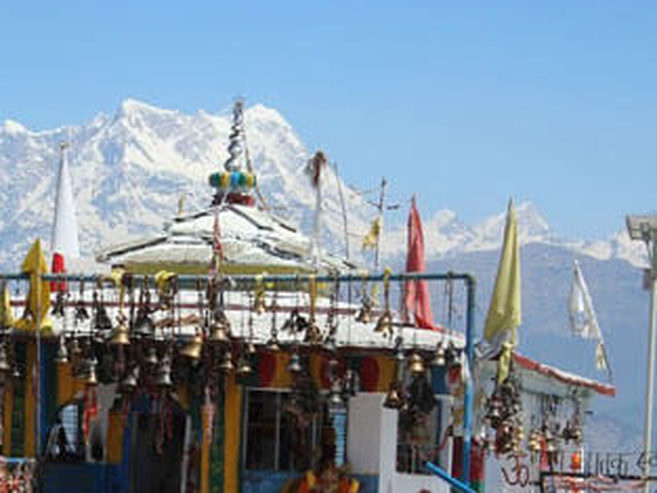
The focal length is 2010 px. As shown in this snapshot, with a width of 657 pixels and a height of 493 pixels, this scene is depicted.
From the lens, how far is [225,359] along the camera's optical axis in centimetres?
2097

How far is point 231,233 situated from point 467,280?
23.1 ft

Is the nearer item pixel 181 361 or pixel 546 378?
pixel 181 361

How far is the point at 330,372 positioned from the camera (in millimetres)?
21145

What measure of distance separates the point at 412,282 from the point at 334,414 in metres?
1.76

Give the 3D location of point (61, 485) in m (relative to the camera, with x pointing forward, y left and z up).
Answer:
(22.12, 2.95, -2.65)

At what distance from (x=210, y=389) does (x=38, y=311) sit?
217cm

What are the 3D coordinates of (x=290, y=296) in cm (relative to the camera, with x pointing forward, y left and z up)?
(2474, 46, -62)

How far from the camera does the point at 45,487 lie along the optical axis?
72.2 feet

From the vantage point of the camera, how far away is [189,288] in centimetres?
2303

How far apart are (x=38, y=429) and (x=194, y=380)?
1.94 metres

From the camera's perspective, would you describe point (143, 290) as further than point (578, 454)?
No

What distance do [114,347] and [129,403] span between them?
2.18 feet

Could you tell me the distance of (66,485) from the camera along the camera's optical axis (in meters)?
22.1

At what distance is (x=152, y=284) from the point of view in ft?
72.0

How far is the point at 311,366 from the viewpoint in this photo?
69.6ft

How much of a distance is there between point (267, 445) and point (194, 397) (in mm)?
995

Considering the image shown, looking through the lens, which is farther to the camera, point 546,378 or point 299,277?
point 546,378

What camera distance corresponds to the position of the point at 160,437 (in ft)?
70.2

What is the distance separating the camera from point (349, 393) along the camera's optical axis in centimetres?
2085

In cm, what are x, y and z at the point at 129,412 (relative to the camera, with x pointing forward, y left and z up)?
(2193, 218, -182)
